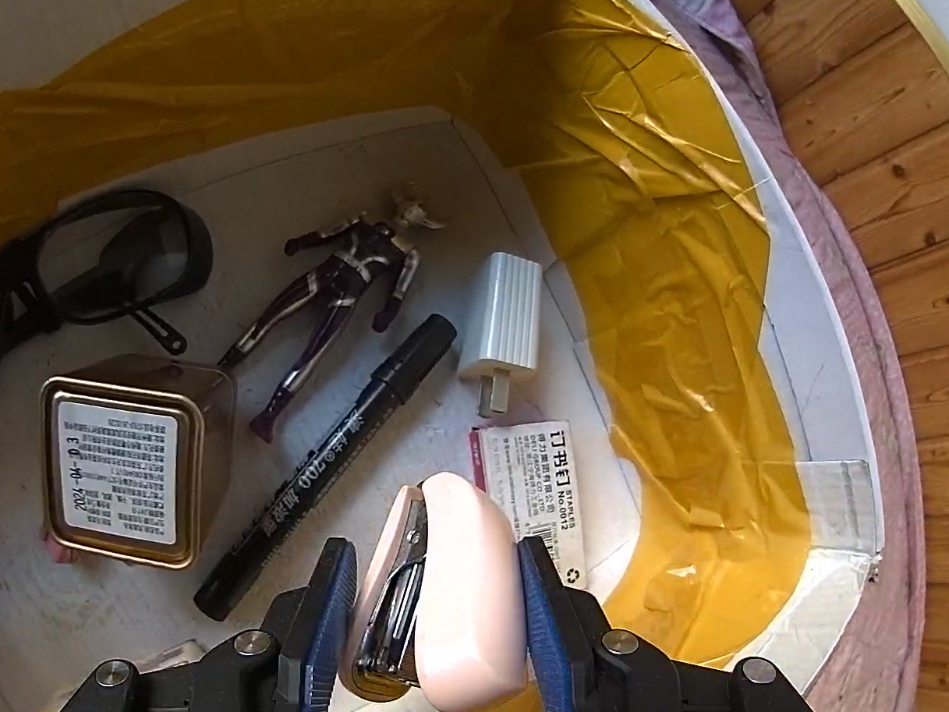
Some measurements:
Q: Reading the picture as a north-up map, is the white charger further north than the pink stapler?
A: Yes
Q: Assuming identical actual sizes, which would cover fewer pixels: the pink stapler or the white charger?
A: The white charger
